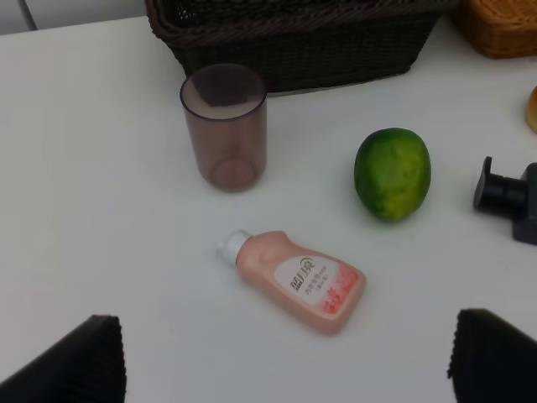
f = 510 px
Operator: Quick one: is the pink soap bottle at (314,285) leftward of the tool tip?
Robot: no
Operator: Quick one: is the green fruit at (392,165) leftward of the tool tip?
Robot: no
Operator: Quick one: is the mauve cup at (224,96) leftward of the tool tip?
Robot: yes
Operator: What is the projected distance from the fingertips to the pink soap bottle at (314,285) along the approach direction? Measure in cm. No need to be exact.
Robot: 22
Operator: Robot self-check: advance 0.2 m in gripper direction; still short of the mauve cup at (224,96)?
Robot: yes
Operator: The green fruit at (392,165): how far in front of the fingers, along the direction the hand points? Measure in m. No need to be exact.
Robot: 0.29
